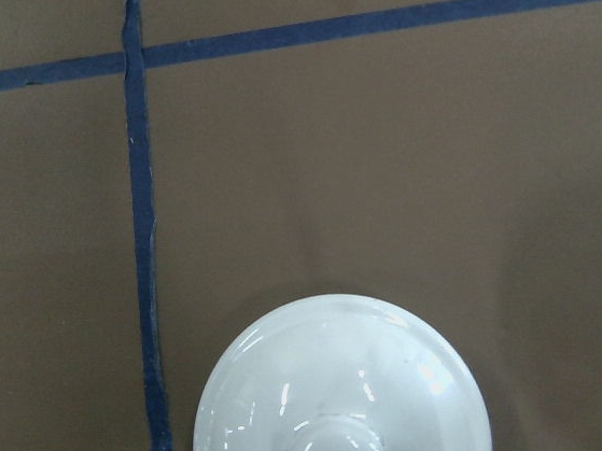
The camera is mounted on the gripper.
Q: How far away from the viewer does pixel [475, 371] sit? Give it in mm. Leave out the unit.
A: 191
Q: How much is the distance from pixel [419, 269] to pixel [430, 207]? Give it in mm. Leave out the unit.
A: 26
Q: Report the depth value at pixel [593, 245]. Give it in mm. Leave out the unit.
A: 193
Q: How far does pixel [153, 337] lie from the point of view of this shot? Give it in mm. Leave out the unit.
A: 206
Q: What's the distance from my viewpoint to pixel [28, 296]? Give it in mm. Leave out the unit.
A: 213
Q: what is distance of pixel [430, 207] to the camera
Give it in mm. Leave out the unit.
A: 202
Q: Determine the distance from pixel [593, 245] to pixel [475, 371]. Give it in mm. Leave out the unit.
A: 68
